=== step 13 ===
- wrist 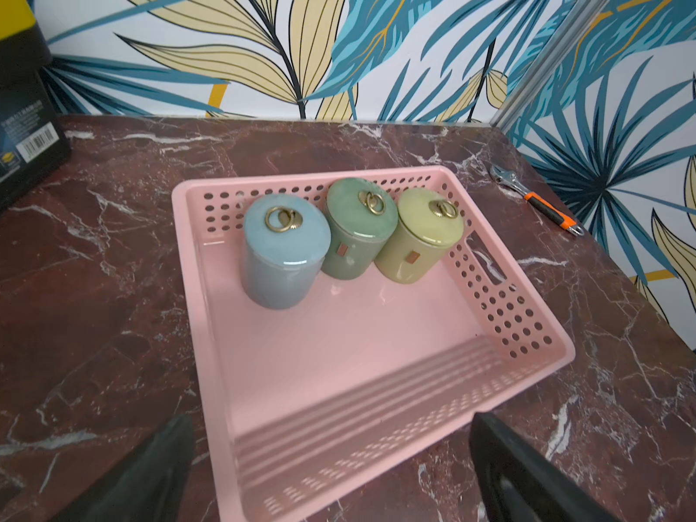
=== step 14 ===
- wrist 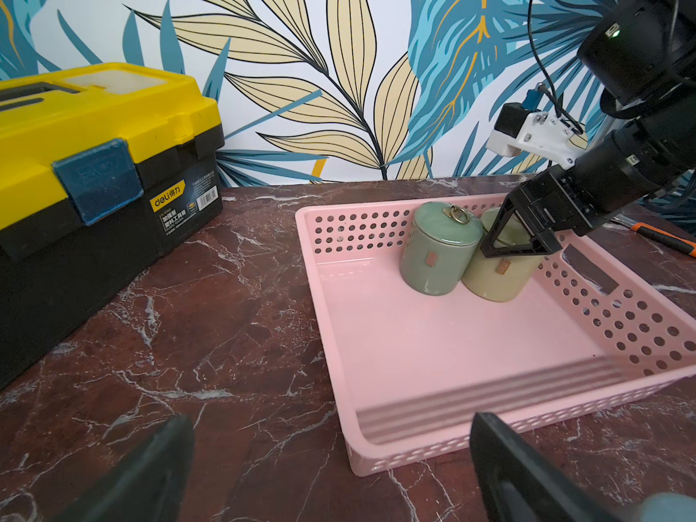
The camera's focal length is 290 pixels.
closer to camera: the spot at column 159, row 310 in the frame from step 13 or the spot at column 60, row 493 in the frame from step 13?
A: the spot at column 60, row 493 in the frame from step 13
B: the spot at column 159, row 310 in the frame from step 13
A
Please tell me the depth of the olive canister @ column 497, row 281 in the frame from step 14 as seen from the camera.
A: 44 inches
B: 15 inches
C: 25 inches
B
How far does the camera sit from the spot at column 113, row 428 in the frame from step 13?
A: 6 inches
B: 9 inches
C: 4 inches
B
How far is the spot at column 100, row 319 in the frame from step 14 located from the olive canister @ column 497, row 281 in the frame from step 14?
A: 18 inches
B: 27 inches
A
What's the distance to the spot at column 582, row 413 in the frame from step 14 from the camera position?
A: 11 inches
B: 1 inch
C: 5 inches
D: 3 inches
A
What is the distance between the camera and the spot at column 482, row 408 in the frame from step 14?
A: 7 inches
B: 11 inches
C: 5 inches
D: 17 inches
B
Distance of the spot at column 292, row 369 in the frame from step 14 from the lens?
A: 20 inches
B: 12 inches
B
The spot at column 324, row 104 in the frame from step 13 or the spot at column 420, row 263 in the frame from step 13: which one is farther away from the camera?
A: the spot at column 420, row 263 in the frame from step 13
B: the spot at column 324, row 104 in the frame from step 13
B
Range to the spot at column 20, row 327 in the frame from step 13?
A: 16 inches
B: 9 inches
B
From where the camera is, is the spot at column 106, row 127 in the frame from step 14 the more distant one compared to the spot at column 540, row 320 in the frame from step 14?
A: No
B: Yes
A
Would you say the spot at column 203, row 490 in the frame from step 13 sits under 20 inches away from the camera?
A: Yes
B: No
A
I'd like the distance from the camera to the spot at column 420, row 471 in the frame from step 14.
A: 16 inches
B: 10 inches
B
